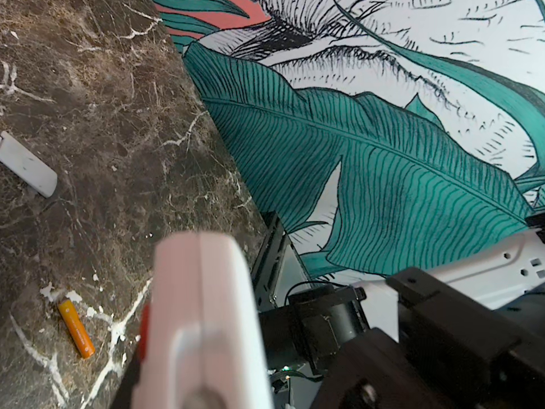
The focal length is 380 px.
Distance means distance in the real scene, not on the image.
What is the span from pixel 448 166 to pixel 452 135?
0.049 metres

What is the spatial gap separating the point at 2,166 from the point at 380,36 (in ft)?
1.961

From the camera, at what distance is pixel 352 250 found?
80.1 centimetres

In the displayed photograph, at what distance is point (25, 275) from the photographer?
0.256 meters

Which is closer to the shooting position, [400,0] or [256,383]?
[256,383]

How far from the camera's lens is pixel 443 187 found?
0.727 metres

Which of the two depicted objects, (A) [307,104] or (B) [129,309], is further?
(A) [307,104]

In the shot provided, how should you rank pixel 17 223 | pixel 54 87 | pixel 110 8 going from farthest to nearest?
1. pixel 110 8
2. pixel 54 87
3. pixel 17 223

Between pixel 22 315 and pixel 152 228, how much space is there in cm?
17.6

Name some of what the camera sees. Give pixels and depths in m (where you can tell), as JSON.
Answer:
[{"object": "remote", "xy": [205, 342]}, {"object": "small white battery cover", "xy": [23, 164], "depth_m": 0.267}]

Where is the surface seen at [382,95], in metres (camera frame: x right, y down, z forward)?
(0.182, -0.179, 0.684)

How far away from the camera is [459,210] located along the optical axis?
73.7 centimetres

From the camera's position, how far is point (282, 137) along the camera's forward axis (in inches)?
29.09

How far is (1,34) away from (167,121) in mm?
252

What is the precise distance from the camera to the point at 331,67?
67.8 centimetres

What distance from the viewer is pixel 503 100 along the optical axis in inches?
26.01

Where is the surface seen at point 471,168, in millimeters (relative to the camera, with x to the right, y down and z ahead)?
(317, -63, 708)

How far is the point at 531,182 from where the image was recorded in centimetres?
70.2
